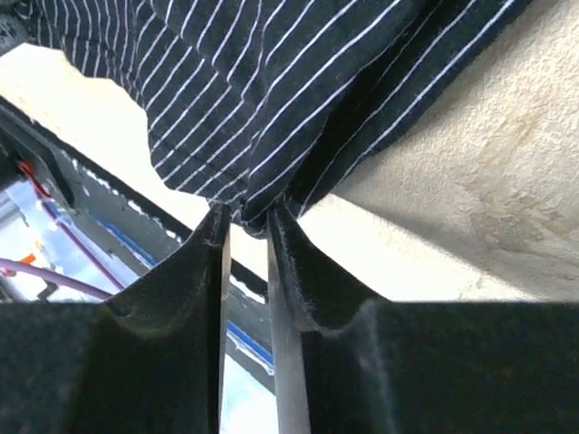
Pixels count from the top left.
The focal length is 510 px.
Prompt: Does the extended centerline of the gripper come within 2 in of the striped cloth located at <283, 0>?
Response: no

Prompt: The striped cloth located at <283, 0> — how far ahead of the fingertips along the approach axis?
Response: approx. 0.011 m

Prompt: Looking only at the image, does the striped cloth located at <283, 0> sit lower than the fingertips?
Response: no

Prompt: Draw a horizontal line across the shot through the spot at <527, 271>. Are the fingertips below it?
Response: no

